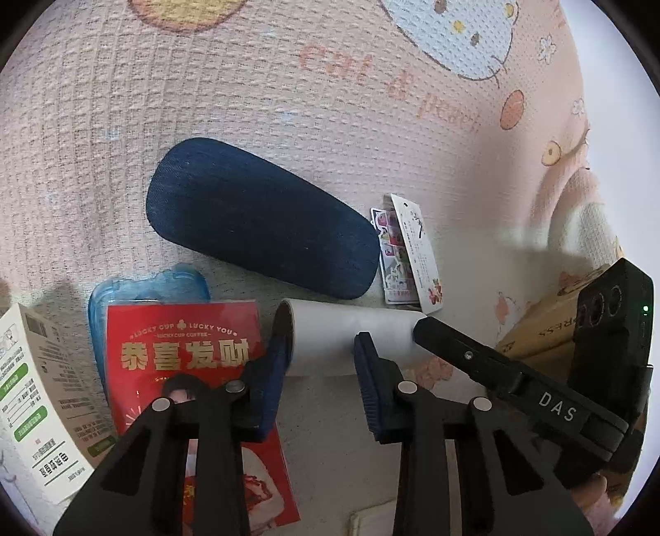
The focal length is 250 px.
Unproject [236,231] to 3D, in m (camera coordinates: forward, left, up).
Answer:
(0.117, 0.044, 0.021)

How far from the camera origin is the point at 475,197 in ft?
0.91

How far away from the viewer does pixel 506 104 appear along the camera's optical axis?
18.0cm

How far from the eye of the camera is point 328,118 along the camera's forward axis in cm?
13.7

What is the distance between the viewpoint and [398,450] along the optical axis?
0.483 feet

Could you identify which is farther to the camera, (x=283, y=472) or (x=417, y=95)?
(x=417, y=95)

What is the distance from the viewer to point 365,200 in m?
0.20

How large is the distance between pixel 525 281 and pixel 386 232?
0.34 meters

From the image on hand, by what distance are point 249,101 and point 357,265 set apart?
0.12m

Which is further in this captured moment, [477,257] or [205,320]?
[477,257]

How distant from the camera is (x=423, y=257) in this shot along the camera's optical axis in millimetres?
216

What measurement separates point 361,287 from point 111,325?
0.502ft

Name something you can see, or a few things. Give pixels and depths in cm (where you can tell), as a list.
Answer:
- red packet (186, 355): 10.6 cm
- white-green carton (37, 392)
- dark blue case (260, 223): 12.3 cm
- pink cartoon mat (206, 103): 9.2 cm
- white paper tube (330, 330): 12.2 cm

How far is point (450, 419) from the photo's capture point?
6.5cm

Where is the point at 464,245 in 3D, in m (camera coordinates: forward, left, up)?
(0.285, -0.171, 0.038)

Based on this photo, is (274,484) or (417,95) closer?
(274,484)

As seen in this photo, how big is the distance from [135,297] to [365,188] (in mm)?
179

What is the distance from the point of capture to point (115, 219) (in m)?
0.10
